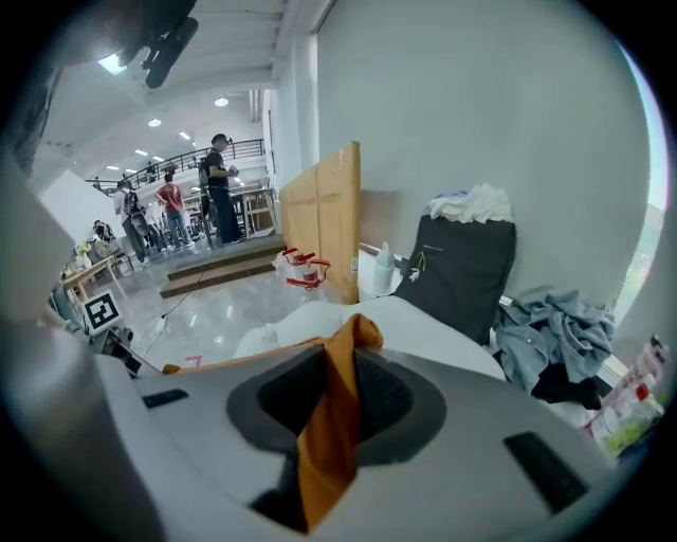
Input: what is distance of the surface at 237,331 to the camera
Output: That's 103.8 cm.
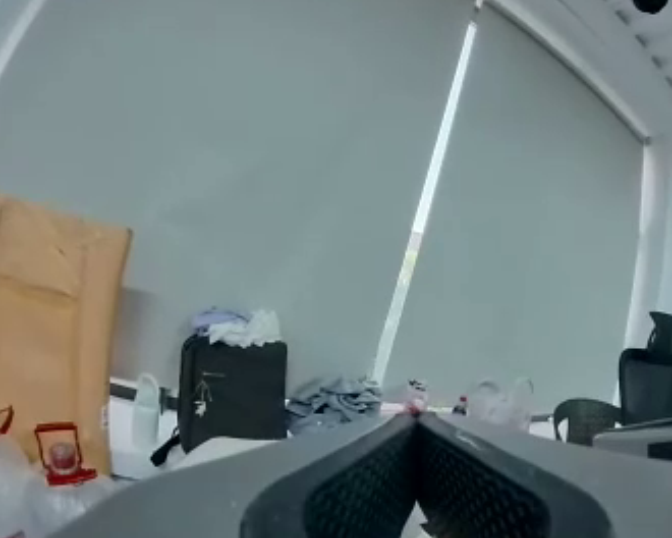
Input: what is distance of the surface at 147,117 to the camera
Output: That's 92.1 cm.
